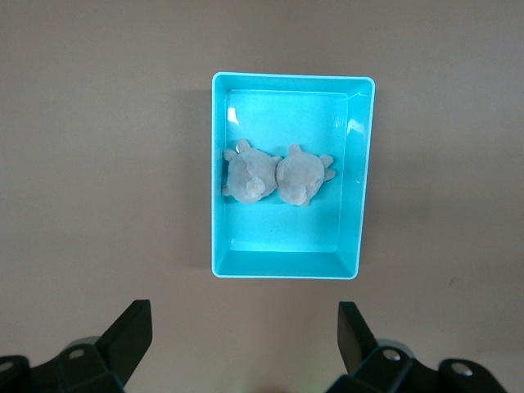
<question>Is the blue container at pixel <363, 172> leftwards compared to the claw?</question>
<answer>nope</answer>
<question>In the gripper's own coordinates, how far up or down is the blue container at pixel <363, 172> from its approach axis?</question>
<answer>up 7.6 cm</answer>
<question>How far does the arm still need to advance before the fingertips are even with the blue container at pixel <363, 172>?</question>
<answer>34.6 cm</answer>
